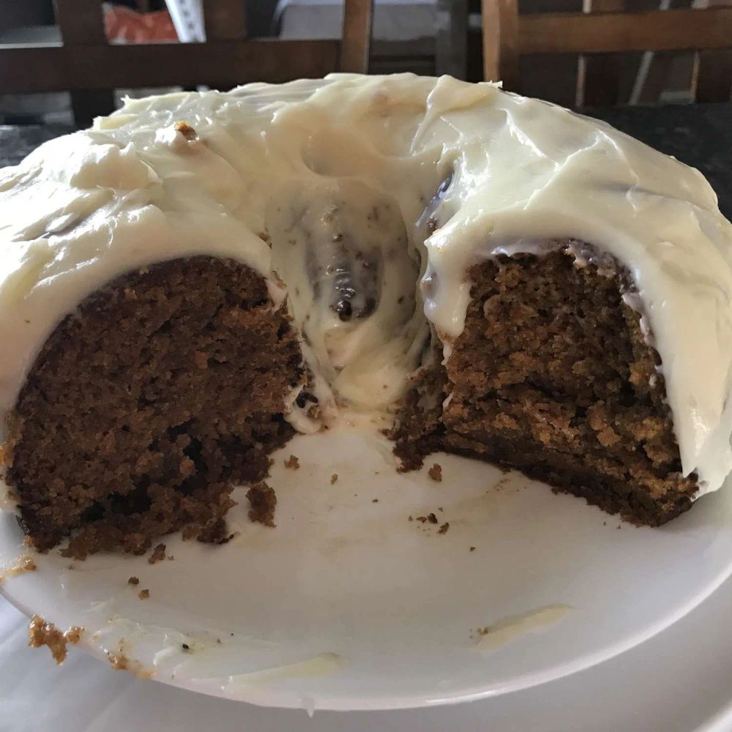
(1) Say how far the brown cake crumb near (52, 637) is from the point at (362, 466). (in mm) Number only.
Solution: 143
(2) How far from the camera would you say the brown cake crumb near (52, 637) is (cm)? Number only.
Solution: 36.8
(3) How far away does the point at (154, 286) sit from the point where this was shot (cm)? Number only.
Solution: 41.2
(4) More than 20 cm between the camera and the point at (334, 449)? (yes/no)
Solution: Yes.
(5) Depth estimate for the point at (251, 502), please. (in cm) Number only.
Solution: 43.5
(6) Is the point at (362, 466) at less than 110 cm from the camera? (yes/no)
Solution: Yes.
